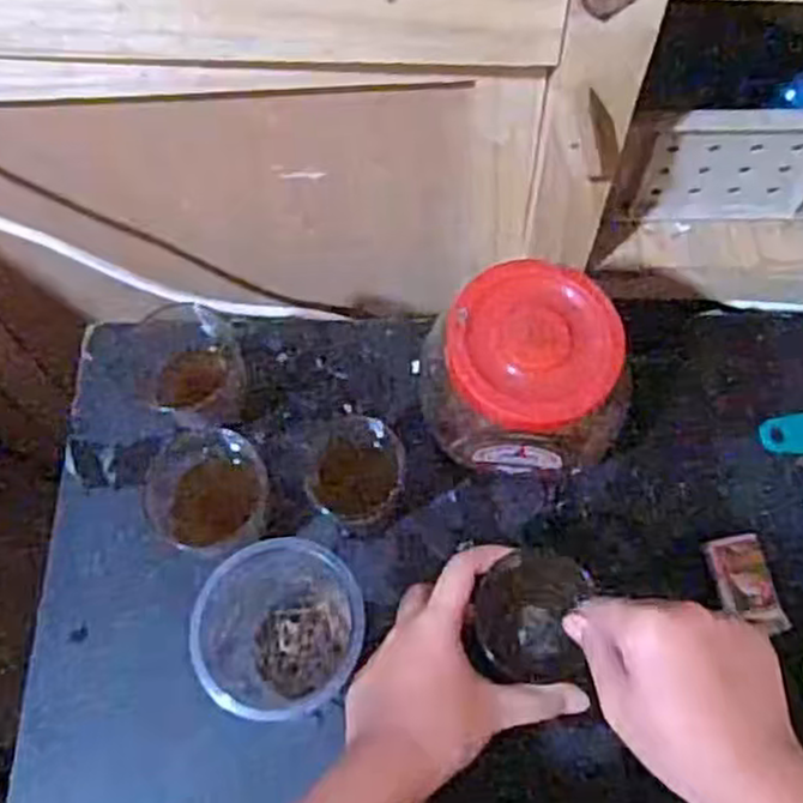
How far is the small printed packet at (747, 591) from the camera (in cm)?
59.6
